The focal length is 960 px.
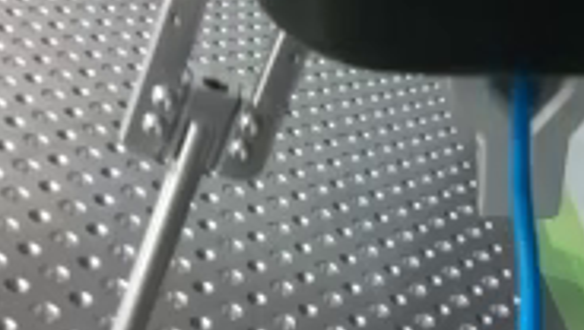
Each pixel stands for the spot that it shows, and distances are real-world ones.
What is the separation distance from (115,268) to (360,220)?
0.12m

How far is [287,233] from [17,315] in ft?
0.41

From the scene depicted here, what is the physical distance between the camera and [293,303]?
14.61 inches

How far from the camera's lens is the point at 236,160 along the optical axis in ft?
0.75

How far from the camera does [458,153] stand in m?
0.54

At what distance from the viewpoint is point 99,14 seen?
0.53 meters

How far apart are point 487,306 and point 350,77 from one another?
0.670 feet

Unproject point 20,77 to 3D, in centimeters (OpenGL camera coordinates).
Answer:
(-11.7, 3.8, -44.7)

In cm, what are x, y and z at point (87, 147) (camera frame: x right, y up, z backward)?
(-8.3, 0.7, -41.6)

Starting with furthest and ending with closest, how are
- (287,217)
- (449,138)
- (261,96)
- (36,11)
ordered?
(449,138), (36,11), (287,217), (261,96)

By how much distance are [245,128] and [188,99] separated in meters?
0.01

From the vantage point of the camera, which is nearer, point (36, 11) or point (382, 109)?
point (36, 11)

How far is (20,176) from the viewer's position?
0.38 metres

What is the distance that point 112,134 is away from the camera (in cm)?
43.1

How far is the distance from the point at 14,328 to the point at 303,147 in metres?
0.20

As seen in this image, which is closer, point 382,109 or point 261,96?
point 261,96

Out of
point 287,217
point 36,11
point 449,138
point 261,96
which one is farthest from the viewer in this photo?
point 449,138

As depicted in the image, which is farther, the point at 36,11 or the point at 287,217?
the point at 36,11

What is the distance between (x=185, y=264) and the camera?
374mm

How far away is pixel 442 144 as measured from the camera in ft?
1.77

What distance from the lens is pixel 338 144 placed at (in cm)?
49.5

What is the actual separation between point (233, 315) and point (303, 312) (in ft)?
0.09

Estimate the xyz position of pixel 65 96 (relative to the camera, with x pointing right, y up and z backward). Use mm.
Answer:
(-98, 30, -446)
